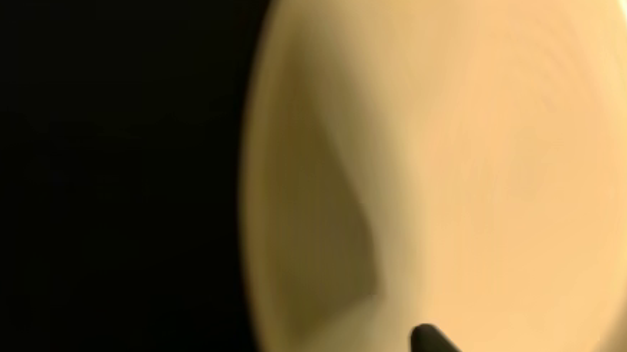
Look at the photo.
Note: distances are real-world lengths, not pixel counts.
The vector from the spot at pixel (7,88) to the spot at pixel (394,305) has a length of 3.6 inches.
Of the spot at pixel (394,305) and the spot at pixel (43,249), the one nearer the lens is the spot at pixel (43,249).
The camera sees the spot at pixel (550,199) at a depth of 5.7 inches.
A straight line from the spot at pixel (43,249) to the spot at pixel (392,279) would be 3.0 inches long.
